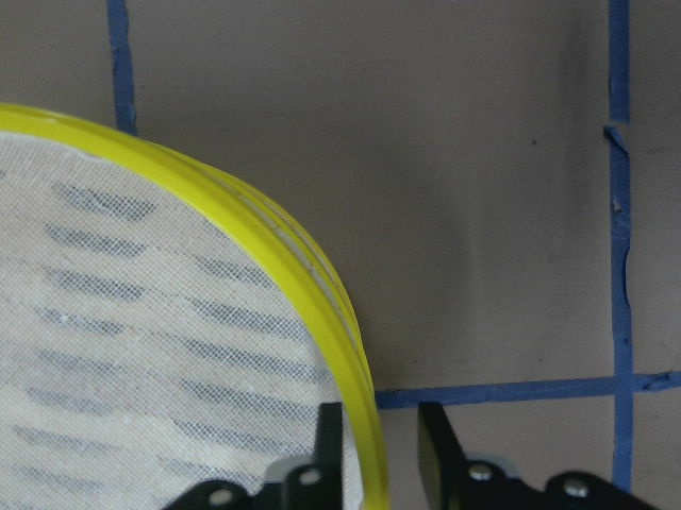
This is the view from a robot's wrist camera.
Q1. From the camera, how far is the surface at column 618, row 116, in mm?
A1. 243 millimeters from the camera.

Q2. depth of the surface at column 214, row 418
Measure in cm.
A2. Roughly 16.4 centimeters.

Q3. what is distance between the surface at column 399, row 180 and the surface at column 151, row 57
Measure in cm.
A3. Best guess: 13.4 centimeters.

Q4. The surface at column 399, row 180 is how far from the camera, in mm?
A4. Looks like 245 millimeters.

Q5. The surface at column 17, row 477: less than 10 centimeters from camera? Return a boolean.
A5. False

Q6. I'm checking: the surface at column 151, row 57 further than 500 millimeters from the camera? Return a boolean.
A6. False

